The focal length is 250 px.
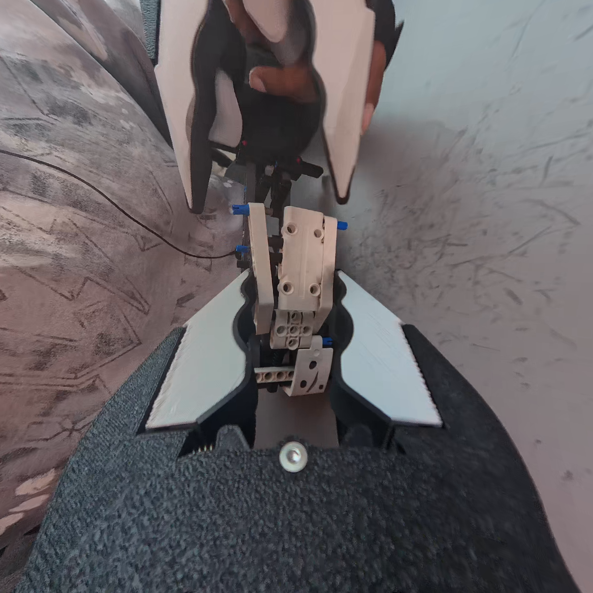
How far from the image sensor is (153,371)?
7.5 centimetres

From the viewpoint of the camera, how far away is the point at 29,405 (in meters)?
0.180

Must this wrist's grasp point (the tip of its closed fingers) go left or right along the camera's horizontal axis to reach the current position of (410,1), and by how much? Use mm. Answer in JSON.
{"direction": "right", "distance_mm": 98}

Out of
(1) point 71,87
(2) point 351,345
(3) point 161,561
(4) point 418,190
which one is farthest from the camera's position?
(1) point 71,87

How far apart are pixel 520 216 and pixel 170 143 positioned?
350mm

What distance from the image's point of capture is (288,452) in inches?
2.11

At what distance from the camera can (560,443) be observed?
107mm

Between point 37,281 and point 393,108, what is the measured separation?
0.995 ft

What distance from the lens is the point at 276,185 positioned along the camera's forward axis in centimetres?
18.6

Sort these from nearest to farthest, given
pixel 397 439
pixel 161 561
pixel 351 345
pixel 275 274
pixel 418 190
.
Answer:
pixel 161 561 < pixel 397 439 < pixel 351 345 < pixel 275 274 < pixel 418 190

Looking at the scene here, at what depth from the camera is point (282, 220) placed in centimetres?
17.9

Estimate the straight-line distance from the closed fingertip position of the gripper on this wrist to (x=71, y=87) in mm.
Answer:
257

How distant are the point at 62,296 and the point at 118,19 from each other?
0.282 m

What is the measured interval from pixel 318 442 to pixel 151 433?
0.154m

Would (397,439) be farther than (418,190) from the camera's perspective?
No

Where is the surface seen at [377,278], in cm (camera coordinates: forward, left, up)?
(18.1, -5.9, 1.3)

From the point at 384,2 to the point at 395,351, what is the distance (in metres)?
0.154

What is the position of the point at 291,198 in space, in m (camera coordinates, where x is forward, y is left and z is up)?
(0.269, 0.006, 0.106)

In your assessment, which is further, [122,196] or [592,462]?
[122,196]

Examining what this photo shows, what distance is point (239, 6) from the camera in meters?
0.132

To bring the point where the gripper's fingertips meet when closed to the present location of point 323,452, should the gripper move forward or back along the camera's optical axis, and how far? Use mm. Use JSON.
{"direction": "back", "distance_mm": 100}

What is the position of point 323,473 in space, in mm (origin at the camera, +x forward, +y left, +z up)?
(49, -5, -35)

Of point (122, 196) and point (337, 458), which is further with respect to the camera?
point (122, 196)

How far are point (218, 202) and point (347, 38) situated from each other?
23.1 cm

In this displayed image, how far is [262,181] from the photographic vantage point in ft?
0.617

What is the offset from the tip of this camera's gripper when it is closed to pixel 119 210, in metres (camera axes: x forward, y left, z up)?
(0.065, 0.155, 0.061)

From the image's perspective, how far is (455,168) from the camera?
16.0 centimetres
